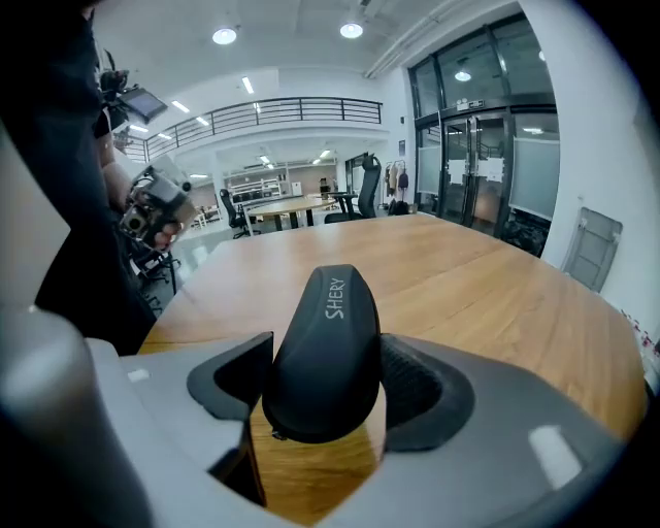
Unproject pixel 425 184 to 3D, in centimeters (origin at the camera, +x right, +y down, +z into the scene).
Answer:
(239.5, -182.8, 319.0)

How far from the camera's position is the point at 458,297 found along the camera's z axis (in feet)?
0.588

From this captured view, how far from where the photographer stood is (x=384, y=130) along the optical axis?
3481mm

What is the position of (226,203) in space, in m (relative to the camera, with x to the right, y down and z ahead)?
(-1.968, -1.120, 2.720)

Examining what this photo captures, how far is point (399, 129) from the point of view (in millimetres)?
3014

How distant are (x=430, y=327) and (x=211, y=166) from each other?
5.114m

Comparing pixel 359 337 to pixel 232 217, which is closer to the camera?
pixel 359 337

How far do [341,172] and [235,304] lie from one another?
532.2 centimetres

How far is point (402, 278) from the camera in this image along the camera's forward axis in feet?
0.782

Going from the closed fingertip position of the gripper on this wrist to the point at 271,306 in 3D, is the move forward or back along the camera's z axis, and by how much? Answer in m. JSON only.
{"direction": "forward", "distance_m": 0.103}

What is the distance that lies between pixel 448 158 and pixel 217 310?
4100 millimetres

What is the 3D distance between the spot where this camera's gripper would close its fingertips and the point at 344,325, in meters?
0.024

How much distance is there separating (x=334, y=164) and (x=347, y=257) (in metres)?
5.261

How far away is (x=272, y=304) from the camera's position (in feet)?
0.700

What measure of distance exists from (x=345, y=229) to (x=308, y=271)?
0.288 metres

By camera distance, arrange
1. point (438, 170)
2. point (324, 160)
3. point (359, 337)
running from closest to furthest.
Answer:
1. point (359, 337)
2. point (438, 170)
3. point (324, 160)

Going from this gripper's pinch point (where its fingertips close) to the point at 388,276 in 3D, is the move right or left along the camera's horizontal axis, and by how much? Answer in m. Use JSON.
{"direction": "right", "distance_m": 0.110}

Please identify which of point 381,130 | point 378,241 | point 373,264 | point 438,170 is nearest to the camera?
point 373,264

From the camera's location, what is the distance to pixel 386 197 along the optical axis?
392.5 centimetres

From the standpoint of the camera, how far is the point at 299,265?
0.313 meters

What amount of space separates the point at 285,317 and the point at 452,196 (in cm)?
386.2

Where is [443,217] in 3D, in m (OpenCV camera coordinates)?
(2.619, -0.953, 2.937)

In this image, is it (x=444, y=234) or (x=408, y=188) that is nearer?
(x=444, y=234)

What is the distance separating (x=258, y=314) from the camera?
198 mm

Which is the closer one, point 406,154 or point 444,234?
point 444,234

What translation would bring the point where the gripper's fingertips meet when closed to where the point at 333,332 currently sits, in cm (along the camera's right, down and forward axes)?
(1.2, -0.6, -1.1)

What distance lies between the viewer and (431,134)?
2.552 metres
